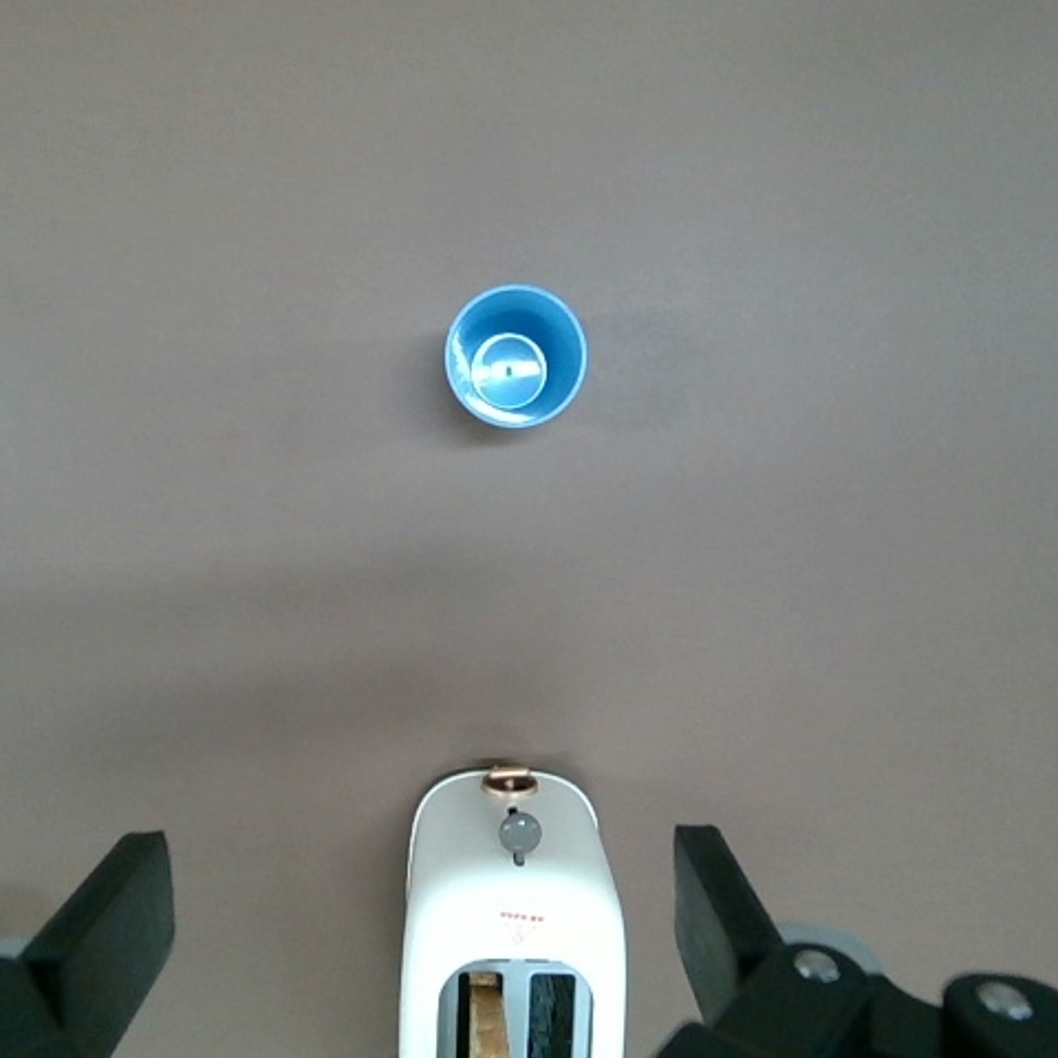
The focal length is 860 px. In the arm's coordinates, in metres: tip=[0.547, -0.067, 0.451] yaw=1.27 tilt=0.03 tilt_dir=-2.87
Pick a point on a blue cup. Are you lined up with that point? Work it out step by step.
Blue cup: at (514, 347)
Spot straight below the gripper: (470, 559)
Gap right in the image ≈ 0.032 m
Gap up in the image ≈ 0.147 m
Image right, in the arm's axes = (cos(yaw), sin(yaw)) = (cos(1.27), sin(1.27)) = (0.296, 0.955)
Image up, in the arm's axes = (-sin(yaw), cos(yaw)) = (-0.955, 0.296)
Move = gap right × image right + gap up × image up = 0.032 × (0.296, 0.955) + 0.147 × (-0.955, 0.296) = (-0.131, 0.074) m
Target = tip + move = (0.547, -0.067) + (-0.131, 0.074) = (0.416, 0.007) m
Length of the move = √((-0.131)² + 0.074²) = 0.150 m
Lined up (within 0.02 m)? 0.150 ≥ 0.02, so no
